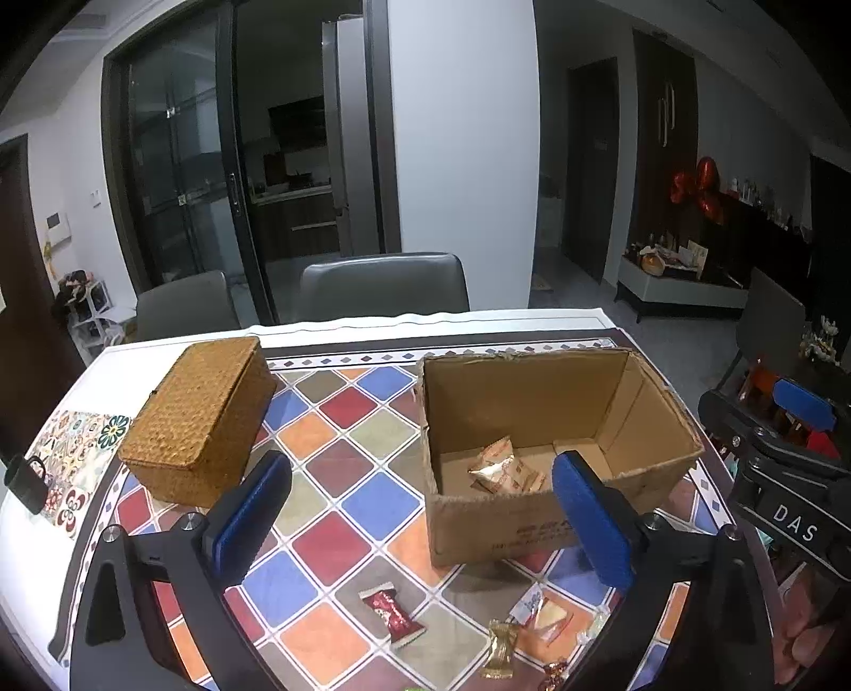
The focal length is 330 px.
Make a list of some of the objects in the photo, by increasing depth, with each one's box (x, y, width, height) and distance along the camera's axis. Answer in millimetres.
1. red wrapped candy: [358, 582, 68, 67]; 214 mm
2. brown cardboard box: [118, 337, 158, 171]; 293 mm
3. brown snack packet: [468, 436, 77, 58]; 320 mm
4. brown cardboard box: [418, 349, 285, 218]; 342 mm
5. dark gray chair: [297, 252, 172, 69]; 690 mm
6. dark gray chair: [137, 271, 103, 70]; 734 mm
7. silver refrigerator: [322, 16, 58, 240]; 1156 mm

